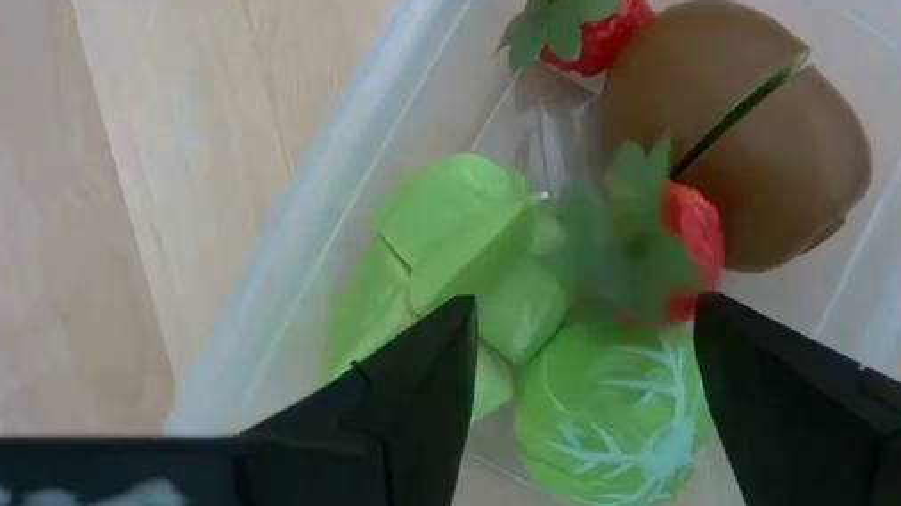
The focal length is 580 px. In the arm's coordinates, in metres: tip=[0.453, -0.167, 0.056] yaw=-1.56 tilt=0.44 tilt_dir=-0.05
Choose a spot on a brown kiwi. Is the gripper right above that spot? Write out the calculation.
Brown kiwi: at (782, 173)
Going straight down, the gripper lands at: (575, 309)
Gap right in the image ~ 0.043 m
Gap up in the image ~ 0.030 m
Image right, in the arm's axes = (cos(yaw), sin(yaw)) = (cos(-1.56), sin(-1.56)) = (0.011, -1.000)
Image up, in the arm's axes = (-sin(yaw), cos(yaw)) = (1.000, 0.011)
Move = gap right * image right + gap up * image up = 0.043 * (0.011, -1.000) + 0.030 * (1.000, 0.011) = (0.030, -0.043) m
New position = tip + move = (0.453, -0.167) + (0.030, -0.043) = (0.483, -0.210) m
Length of the move = sqrt(0.030**2 + (-0.043)**2) = 0.052 m
Lined up (within 0.02 m)? 0.052 >= 0.02, so no
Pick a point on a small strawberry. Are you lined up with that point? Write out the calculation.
Small strawberry: at (588, 9)
Going straight down, the gripper lands at: (575, 309)
Gap right in the image ~ 0.004 m
Gap up in the image ~ 0.069 m
Image right, in the arm's axes = (cos(yaw), sin(yaw)) = (cos(-1.56), sin(-1.56)) = (0.011, -1.000)
Image up, in the arm's axes = (-sin(yaw), cos(yaw)) = (1.000, 0.011)
Move = gap right * image right + gap up * image up = 0.004 * (0.011, -1.000) + 0.069 * (1.000, 0.011) = (0.069, -0.003) m
New position = tip + move = (0.453, -0.167) + (0.069, -0.003) = (0.522, -0.170) m
Length of the move = sqrt(0.069**2 + (-0.003)**2) = 0.069 m
Lined up (within 0.02 m)? 0.069 >= 0.02, so no
